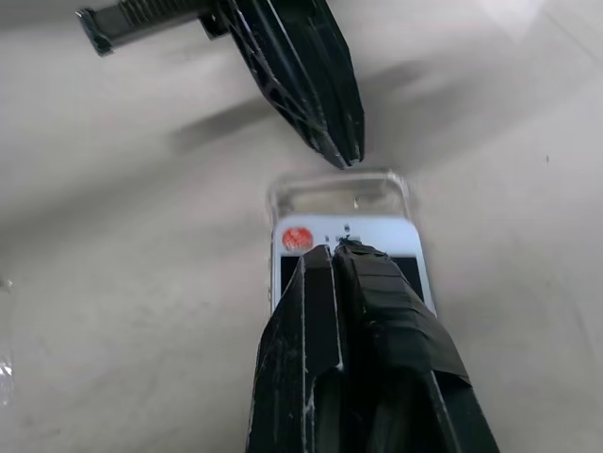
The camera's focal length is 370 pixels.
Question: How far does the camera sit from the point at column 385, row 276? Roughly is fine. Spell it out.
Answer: eight centimetres

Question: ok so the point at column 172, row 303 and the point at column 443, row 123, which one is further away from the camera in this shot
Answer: the point at column 443, row 123

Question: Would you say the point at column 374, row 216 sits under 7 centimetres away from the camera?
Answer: no

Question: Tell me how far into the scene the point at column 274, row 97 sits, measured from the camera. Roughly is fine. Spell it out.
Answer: fourteen centimetres

